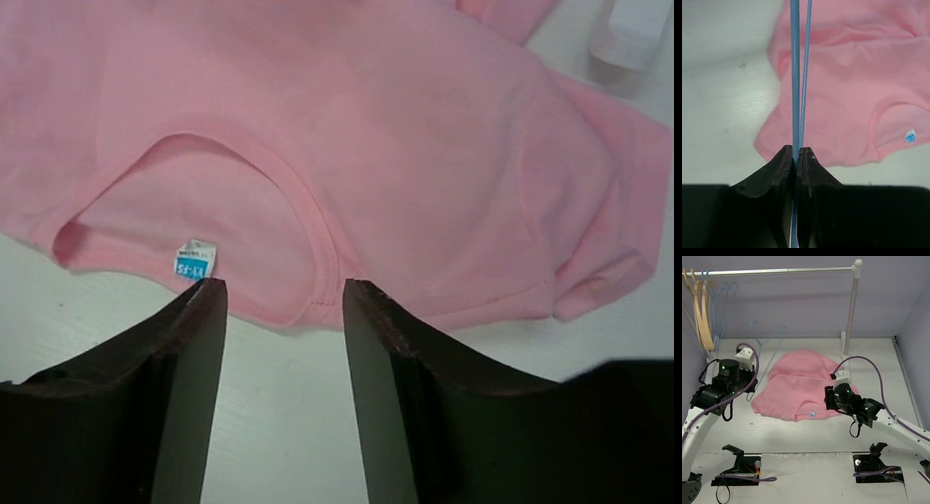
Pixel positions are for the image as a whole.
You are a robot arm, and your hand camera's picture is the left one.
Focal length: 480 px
Along the camera's viewing axis, the neck label at <192, 260> is 30 cm out.
